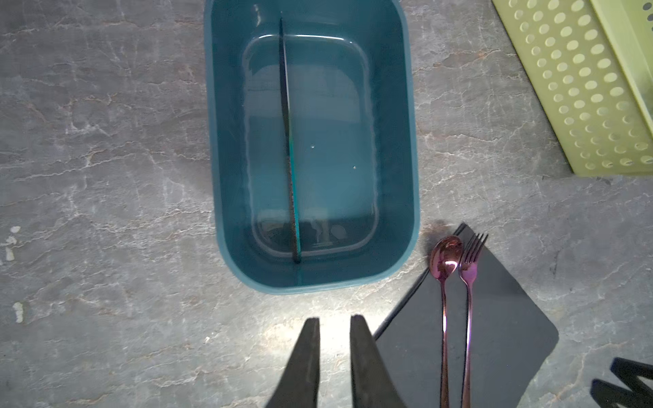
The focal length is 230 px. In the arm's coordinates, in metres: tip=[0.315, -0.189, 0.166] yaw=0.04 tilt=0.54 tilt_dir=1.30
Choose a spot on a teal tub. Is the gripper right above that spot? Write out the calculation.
Teal tub: pixel (406, 141)
Going straight down, the gripper lands at: (304, 266)
Error right in the picture ≈ 0.086 m
Error up in the picture ≈ 0.104 m
Picture right, in the arm's axes = (cos(yaw), sin(yaw)) = (cos(0.04), sin(0.04)) = (0.999, 0.040)
Picture up, in the arm's axes = (-sin(yaw), cos(yaw)) = (-0.040, 0.999)
Move = error right × picture right + error up × picture up = 0.086 × (0.999, 0.040) + 0.104 × (-0.040, 0.999) = (0.082, 0.107) m
Goal = tip + move = (0.315, -0.189) + (0.082, 0.107) = (0.397, -0.082) m
Distance to move = √(0.082² + 0.107²) = 0.135 m
Lined up (within 0.02 m)? 0.135 ≥ 0.02, so no
